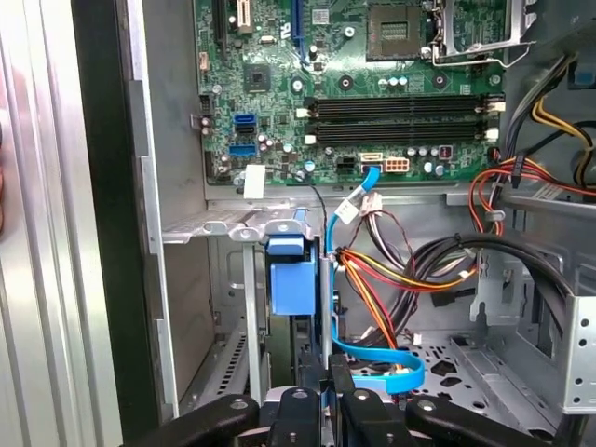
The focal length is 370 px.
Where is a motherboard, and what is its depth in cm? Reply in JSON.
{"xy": [321, 90], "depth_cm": 30.0}
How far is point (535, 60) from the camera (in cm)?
28.9
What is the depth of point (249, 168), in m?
0.257
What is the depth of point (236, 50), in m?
0.298
